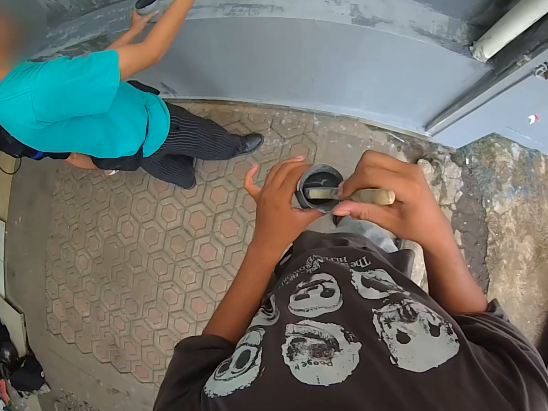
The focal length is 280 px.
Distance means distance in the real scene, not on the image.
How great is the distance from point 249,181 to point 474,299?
0.398 meters

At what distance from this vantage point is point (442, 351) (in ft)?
0.666

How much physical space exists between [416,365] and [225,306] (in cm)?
32.1

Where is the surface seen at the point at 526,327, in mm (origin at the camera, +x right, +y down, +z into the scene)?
(1953, 932, 1336)

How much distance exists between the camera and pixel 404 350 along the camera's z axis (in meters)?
0.222

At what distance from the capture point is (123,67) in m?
0.483

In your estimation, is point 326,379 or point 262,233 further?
point 262,233

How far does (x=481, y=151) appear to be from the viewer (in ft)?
4.628

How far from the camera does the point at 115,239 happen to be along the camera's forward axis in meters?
1.574

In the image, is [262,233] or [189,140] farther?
[189,140]

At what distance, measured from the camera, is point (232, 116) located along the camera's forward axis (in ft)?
5.120

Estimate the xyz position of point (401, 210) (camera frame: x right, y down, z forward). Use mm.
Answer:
(126, 4, 259)

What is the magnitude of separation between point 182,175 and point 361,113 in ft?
3.378

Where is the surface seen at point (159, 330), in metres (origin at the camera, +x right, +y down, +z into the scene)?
(-0.739, 0.775, 1.535)

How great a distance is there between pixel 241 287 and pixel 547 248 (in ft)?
7.608

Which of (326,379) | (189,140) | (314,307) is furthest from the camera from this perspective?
(189,140)

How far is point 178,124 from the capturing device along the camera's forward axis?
33.58 inches

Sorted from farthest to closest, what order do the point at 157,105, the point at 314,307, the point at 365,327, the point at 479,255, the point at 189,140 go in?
the point at 479,255
the point at 189,140
the point at 157,105
the point at 314,307
the point at 365,327

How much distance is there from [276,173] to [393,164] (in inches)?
7.66

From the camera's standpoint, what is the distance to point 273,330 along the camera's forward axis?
29.9 centimetres

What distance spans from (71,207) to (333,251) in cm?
189.0

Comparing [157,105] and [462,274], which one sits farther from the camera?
[157,105]

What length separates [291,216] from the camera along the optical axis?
0.407 m
